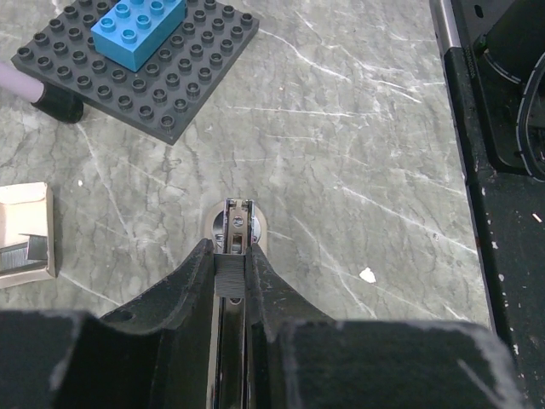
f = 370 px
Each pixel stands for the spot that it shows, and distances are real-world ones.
- Please determine how far apart the spot at (314, 238) and the spot at (160, 33) are. A rough figure will do. Tell me briefly.
- Looks like 17cm.
- If I drew a straight line from the spot at (473, 54) to the spot at (109, 394), how long would it be? A rough figure will do. Tell me briefly.
- ~35cm
- Distance of the spot at (314, 238) from the lens? A rough figure will do. Tell me briefly.
- Somewhere near 23cm.
- need distance the spot at (100, 54) to the spot at (252, 258)
A rough figure will do. Tell me briefly.
- 21cm
- please estimate depth for the spot at (100, 54)
A rough figure will do. Tell me briefly.
- 25cm from the camera.
- What's the depth of the spot at (252, 258) in this frame? A rough figure will do. Tell me briefly.
- 12cm, roughly.
- Is the spot at (160, 33) less than 20cm from the camera? True or false?
- false
- What distance separates the spot at (291, 38) from the camera? A rough figure will do. Tell me briefly.
- Maybe 30cm.
